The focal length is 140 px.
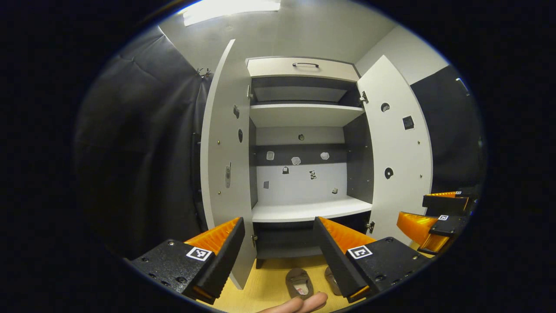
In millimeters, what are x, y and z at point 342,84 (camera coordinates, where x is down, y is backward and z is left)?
(-385, -505, -303)

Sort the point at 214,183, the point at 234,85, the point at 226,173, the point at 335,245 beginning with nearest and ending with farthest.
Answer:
the point at 335,245 < the point at 214,183 < the point at 226,173 < the point at 234,85

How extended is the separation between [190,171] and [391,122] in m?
0.970

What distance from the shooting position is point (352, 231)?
97 mm

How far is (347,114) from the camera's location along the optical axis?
20.53 inches

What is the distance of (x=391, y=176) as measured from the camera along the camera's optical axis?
1.050ft

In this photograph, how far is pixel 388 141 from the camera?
0.338m

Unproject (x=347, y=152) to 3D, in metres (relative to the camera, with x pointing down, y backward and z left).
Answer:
(-0.037, -0.680, -0.376)

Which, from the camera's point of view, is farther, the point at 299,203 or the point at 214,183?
the point at 299,203

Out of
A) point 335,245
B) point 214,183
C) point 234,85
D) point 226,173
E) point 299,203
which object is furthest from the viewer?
point 299,203

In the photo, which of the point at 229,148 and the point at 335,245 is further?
the point at 229,148

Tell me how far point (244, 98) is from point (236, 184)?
0.981ft

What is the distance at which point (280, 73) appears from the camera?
46.9 centimetres

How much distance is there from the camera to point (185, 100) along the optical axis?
2.157ft

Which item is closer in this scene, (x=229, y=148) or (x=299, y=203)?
(x=229, y=148)

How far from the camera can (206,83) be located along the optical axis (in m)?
0.809

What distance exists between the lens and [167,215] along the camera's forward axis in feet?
1.544

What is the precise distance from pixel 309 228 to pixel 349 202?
27.5 centimetres

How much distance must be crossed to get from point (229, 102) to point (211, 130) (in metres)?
0.114

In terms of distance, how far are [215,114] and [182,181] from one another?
0.640 m

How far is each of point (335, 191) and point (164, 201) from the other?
89.1 cm

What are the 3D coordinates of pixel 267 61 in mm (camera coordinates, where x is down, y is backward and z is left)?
(-488, -476, 45)

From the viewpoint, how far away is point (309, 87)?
55.7 centimetres
